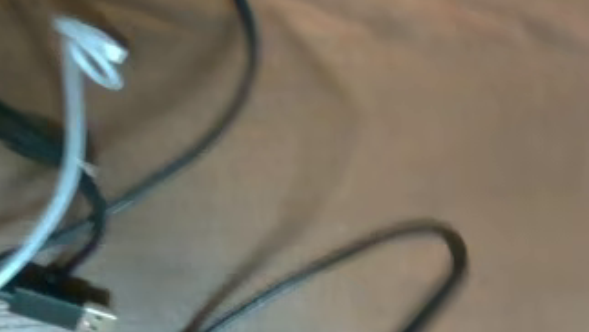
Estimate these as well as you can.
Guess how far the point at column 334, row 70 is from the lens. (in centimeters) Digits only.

26.5

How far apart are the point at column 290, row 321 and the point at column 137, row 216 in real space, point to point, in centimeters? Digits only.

8.3

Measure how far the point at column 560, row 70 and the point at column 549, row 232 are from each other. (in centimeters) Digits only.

8.0

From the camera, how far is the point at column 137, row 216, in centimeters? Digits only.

23.4

